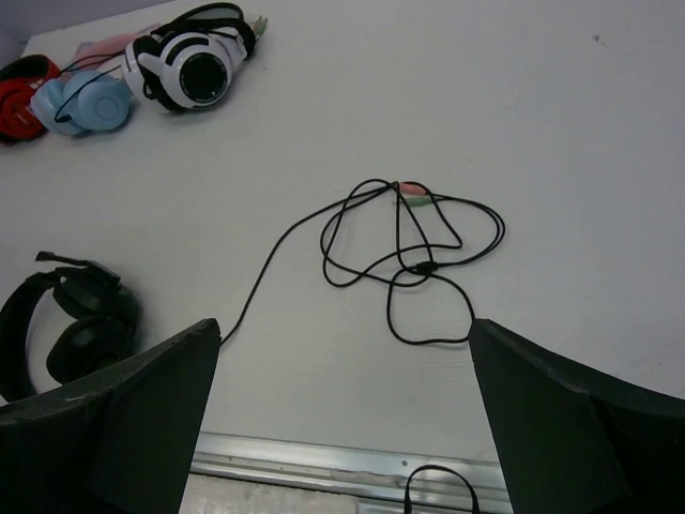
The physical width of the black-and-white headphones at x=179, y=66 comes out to 18.4 cm.
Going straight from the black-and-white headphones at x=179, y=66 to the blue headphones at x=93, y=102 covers 16.3 cm.
